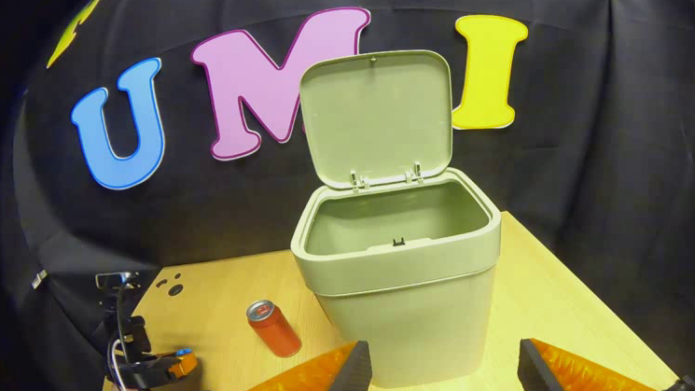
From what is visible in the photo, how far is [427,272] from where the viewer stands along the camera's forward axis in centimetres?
24.4

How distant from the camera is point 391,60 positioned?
13.35 inches

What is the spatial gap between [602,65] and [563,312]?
68.0 centimetres

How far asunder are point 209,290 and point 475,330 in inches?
26.91

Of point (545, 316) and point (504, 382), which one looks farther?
point (545, 316)

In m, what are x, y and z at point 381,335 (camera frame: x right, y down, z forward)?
(0.028, 0.168, 0.288)

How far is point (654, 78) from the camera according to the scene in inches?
13.50

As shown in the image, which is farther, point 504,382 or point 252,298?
point 252,298

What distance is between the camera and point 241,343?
51.1 cm

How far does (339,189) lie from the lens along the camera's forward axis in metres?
0.422

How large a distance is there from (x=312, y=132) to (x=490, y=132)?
1.401 ft

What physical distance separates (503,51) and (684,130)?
451mm

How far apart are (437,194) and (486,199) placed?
0.422 ft

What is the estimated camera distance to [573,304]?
0.401 m

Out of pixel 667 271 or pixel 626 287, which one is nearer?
pixel 667 271

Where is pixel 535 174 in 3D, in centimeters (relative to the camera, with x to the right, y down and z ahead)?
(48.3, -7.1, 66.8)

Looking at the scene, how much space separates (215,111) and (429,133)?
0.444 meters

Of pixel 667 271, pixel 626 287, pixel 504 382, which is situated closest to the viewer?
pixel 504 382

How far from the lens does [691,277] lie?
0.301m

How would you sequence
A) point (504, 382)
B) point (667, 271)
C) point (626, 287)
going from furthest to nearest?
point (626, 287) > point (667, 271) > point (504, 382)

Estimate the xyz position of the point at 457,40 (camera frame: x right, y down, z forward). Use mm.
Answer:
(188, -356, 494)

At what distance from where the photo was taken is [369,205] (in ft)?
1.454

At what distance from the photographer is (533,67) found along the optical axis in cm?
51.2
